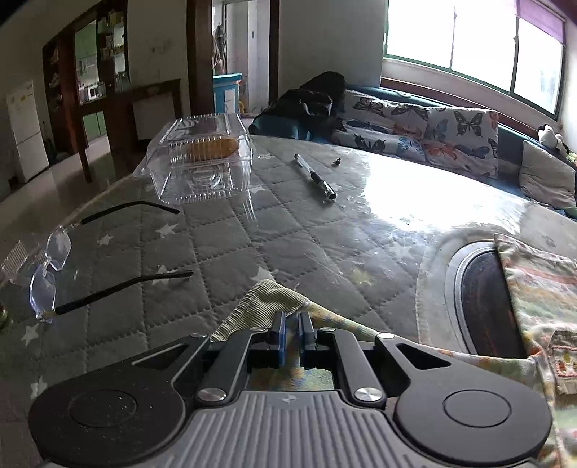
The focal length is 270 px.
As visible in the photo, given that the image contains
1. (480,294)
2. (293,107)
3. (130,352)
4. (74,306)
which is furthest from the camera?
(293,107)

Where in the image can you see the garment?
[540, 288]

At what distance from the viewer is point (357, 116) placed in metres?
1.532

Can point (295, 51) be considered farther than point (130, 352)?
Yes

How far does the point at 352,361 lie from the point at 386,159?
44.2 centimetres

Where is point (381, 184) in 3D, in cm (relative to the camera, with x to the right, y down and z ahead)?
(12.7, -9.7, 35.3)

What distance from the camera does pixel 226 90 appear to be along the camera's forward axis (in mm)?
2756

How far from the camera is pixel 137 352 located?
151 millimetres

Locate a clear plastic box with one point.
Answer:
(201,158)

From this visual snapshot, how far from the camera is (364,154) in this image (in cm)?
44.8

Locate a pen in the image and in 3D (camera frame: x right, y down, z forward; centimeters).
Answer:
[315, 177], at (3.2, -9.9, 33.6)

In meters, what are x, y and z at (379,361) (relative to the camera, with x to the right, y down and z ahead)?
(0.031, 0.038, 0.085)

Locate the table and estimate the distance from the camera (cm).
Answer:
(288, 230), 26.0 cm

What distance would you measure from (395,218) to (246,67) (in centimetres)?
415.7

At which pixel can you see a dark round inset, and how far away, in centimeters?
(483, 302), 19.4 centimeters

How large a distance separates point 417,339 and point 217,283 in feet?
0.508

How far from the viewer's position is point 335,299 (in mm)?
196

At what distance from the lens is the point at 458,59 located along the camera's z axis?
5.458 feet

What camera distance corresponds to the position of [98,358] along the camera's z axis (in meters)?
0.142

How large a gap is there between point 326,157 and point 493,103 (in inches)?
100.72

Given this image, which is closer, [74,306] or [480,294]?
[74,306]

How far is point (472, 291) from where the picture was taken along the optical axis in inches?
8.06
